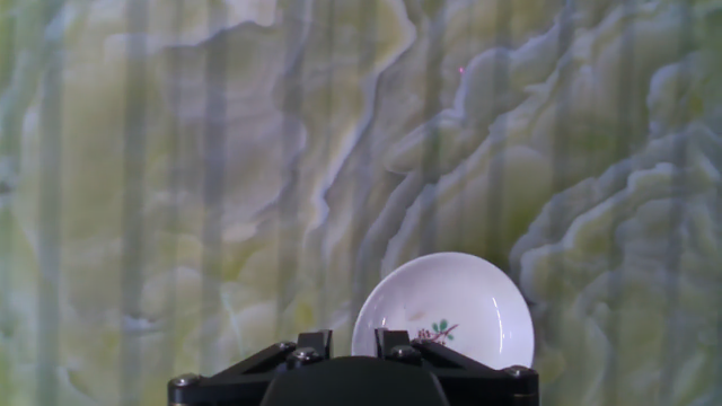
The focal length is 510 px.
point (121,273) distance to camera ... 26.6 cm.
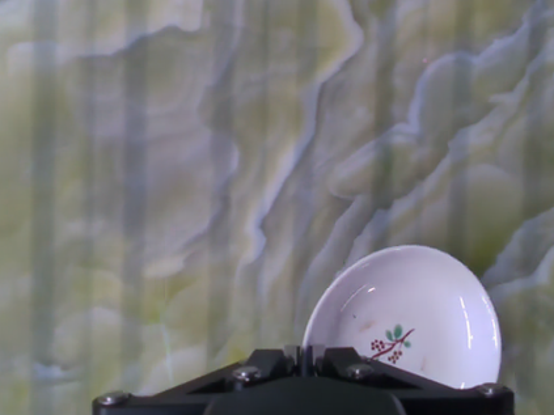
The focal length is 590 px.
point (201,339) distance to camera ... 28.9 cm.
